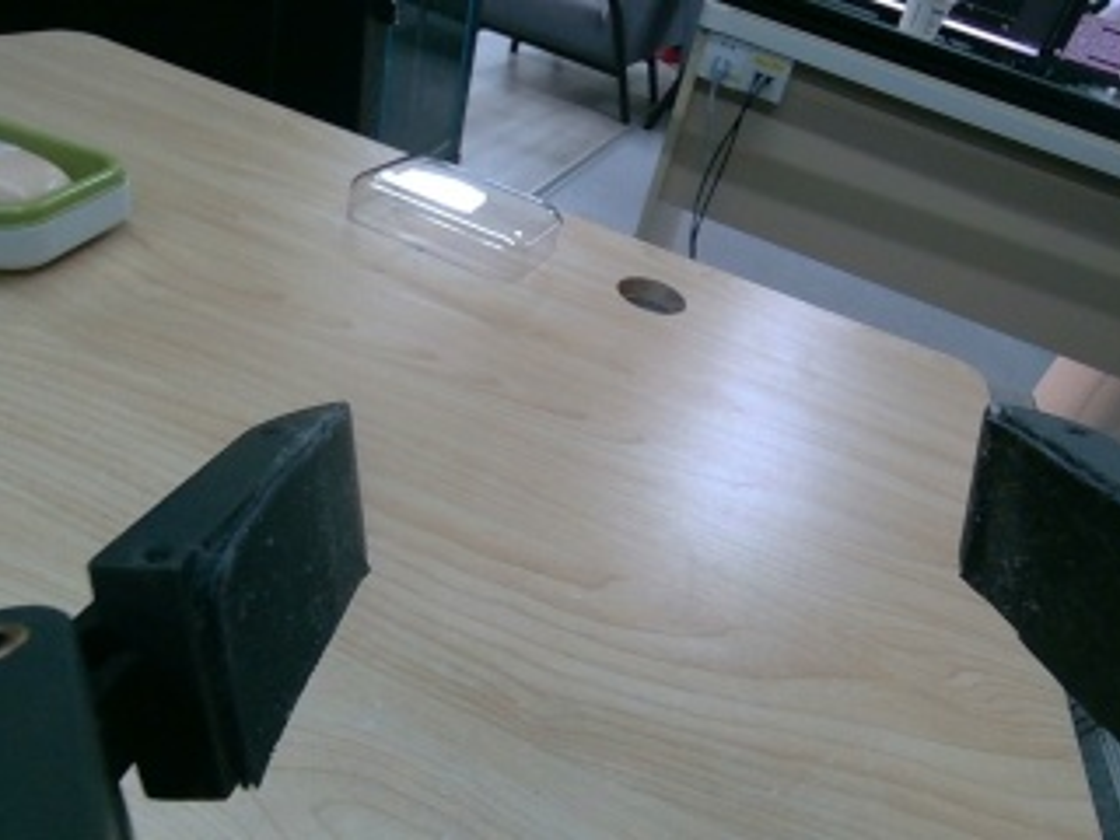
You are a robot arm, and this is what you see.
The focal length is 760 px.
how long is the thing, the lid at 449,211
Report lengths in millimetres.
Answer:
133
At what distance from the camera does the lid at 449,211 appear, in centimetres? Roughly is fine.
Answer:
49
